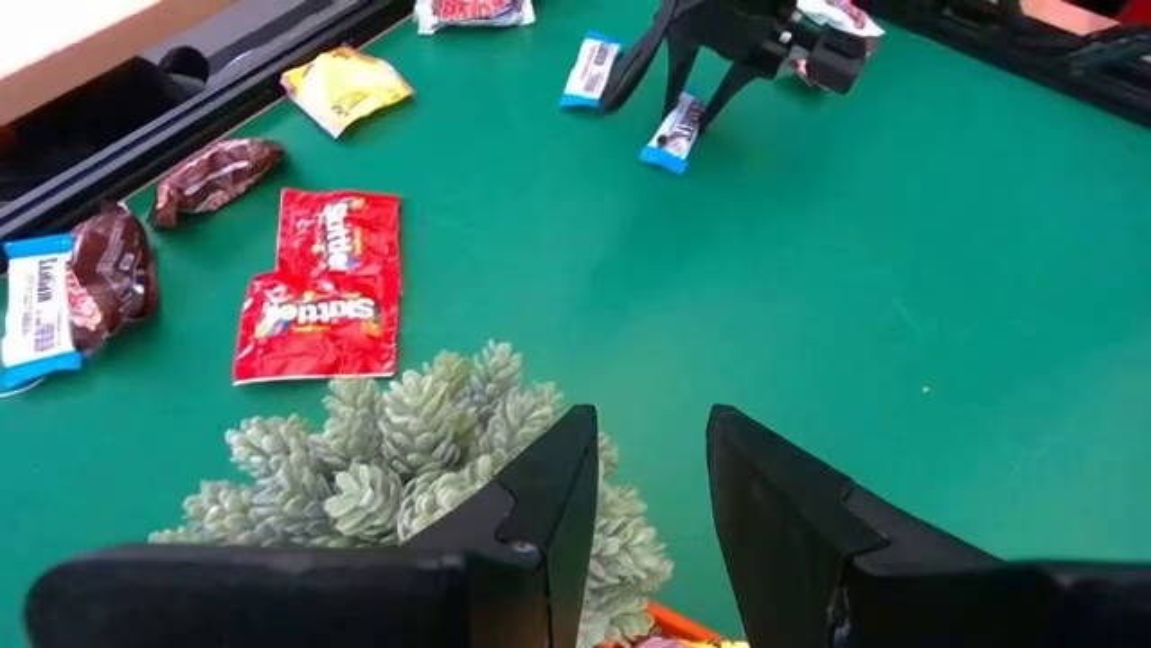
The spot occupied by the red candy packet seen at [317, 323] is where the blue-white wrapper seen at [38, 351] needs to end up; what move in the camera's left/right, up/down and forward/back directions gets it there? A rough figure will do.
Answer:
Right: 5 inches, then up: 1 inch, then forward: 1 inch
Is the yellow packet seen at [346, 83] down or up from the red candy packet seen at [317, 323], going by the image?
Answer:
Up
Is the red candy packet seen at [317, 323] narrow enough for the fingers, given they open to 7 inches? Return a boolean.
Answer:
True
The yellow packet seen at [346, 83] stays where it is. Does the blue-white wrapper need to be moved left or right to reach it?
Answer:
Right
